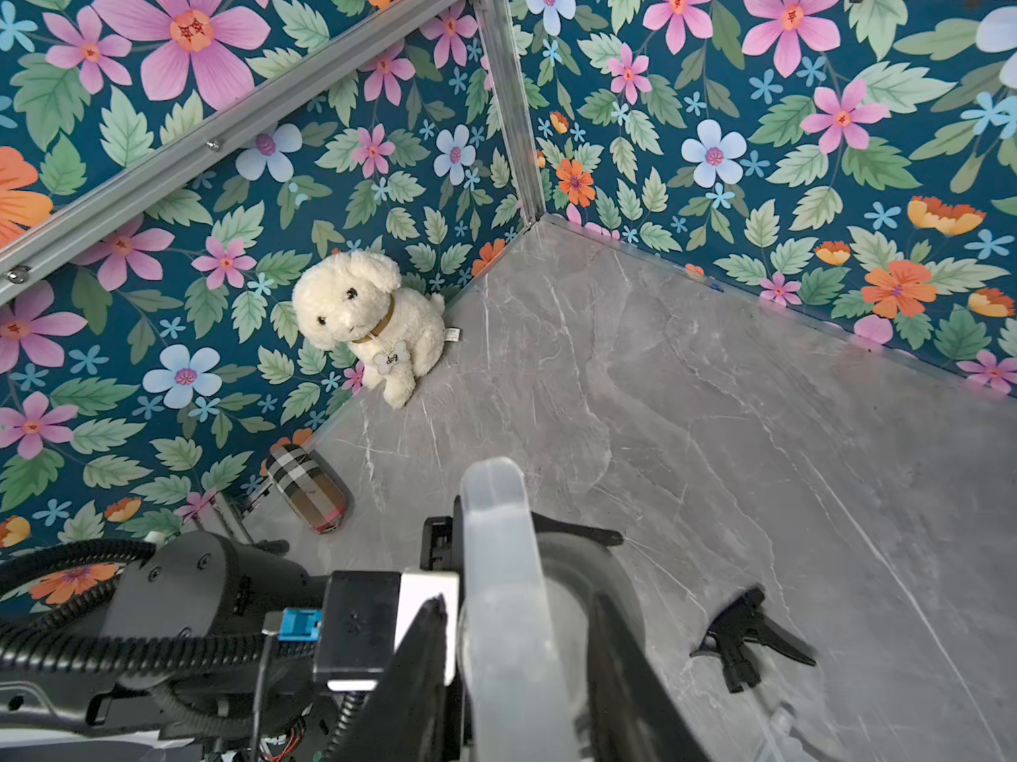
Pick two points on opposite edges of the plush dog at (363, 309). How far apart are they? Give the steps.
Real size ≈ 22.5 cm
Endpoints: (310, 268), (433, 364)
Size in the image = √((433 − 310)² + (364 − 268)²) = 156 px
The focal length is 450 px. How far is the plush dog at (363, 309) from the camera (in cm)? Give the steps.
Distance from the camera = focal length × real size / size in the image = 450 × 22.5 / 156 = 64.9 cm
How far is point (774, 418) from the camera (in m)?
0.573
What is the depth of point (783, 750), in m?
0.407
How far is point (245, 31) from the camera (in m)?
0.483
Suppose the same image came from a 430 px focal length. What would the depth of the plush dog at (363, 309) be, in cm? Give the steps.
Distance from the camera = focal length × real size / size in the image = 430 × 22.5 / 156 = 62.0 cm
